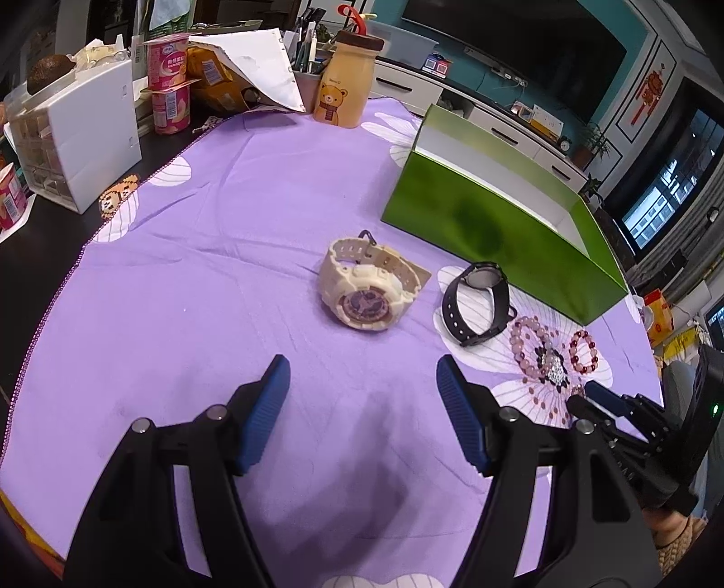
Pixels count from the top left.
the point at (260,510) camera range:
9.7 centimeters
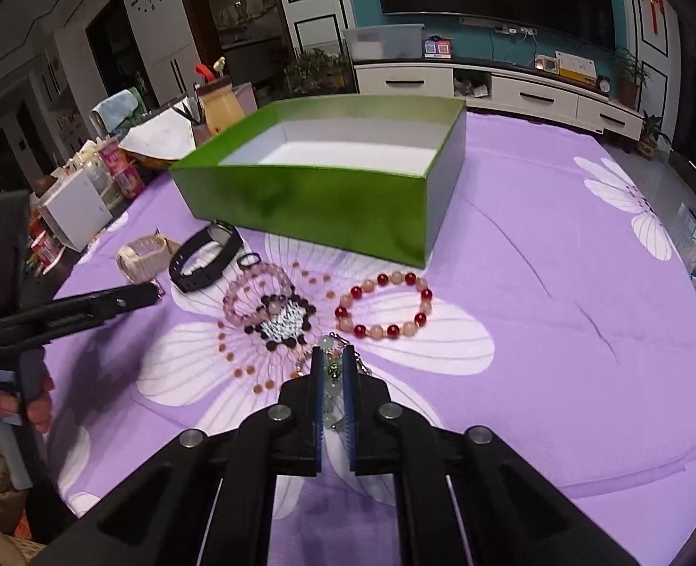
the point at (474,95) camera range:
140.4 centimeters
